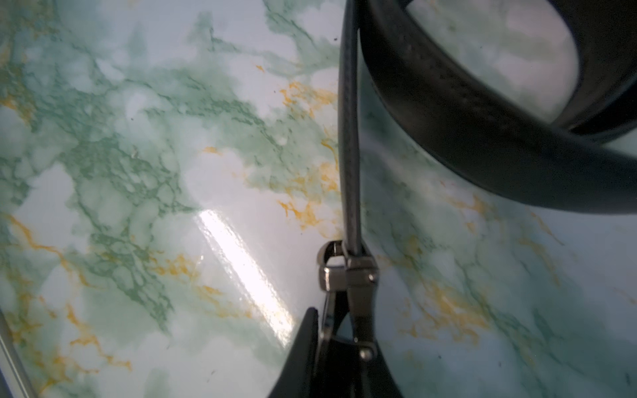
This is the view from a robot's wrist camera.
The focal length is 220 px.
What is the distance between the camera and the point at (564, 29) in centimetres?
Answer: 12.0 cm
Estimate the camera's range to the point at (197, 178). Give it in centimetres.
Answer: 11.8 cm
What depth does the camera see the point at (282, 345) at in centimetres?
Answer: 10.4 cm
Distance of the point at (264, 150) from the lens in centimetres?
Answer: 11.8 cm
Determine whether the point at (173, 136) is located at a distance greater than 30 cm from the camera.
Answer: No
What is the distance between the camera and the point at (454, 310) in centimetres?
Answer: 10.3 cm
distance the point at (197, 178) and the point at (134, 167)
Give it in centimetres.
Answer: 3.6 cm
